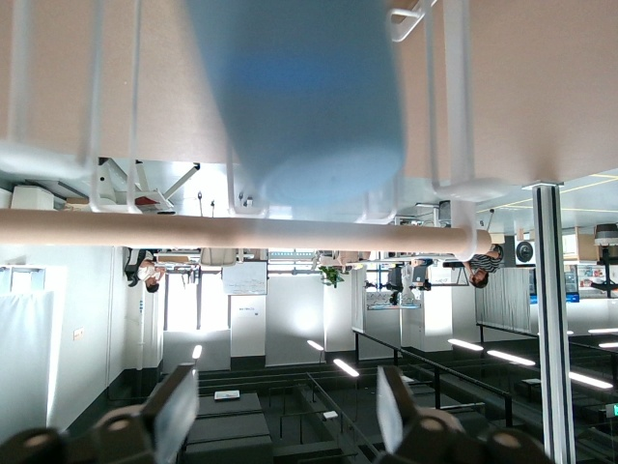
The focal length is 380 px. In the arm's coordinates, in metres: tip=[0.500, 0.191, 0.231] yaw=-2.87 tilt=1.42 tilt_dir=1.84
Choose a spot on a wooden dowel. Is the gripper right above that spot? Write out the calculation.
Wooden dowel: pixel (232, 229)
Spot straight below the gripper: (288, 239)
Error right in the image ~ -0.022 m
Error up in the image ~ 0.012 m
Image right, in the arm's axes = (cos(yaw), sin(yaw)) = (cos(-2.87), sin(-2.87)) = (-0.963, -0.268)
Image up, in the arm's axes = (-sin(yaw), cos(yaw)) = (0.268, -0.963)
Move = error right * image right + error up * image up = -0.022 * (-0.963, -0.268) + 0.012 * (0.268, -0.963) = (0.024, -0.006) m
Goal = tip + move = (0.500, 0.191) + (0.024, -0.006) = (0.524, 0.185) m
Distance to move = sqrt(0.024**2 + (-0.006)**2) = 0.025 m
Lined up (within 0.02 m)? 0.025 >= 0.02, so no
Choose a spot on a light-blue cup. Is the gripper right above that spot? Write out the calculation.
Light-blue cup: pixel (299, 98)
Spot straight below the gripper: (288, 239)
Error right in the image ~ 0.007 m
Error up in the image ~ 0.059 m
Image right, in the arm's axes = (cos(yaw), sin(yaw)) = (cos(-2.87), sin(-2.87)) = (-0.963, -0.268)
Image up, in the arm's axes = (-sin(yaw), cos(yaw)) = (0.268, -0.963)
Move = error right * image right + error up * image up = 0.007 * (-0.963, -0.268) + 0.059 * (0.268, -0.963) = (0.009, -0.059) m
Goal = tip + move = (0.500, 0.191) + (0.009, -0.059) = (0.509, 0.132) m
Distance to move = sqrt(0.009**2 + (-0.059)**2) = 0.060 m
Lined up (within 0.02 m)? 0.060 >= 0.02, so no
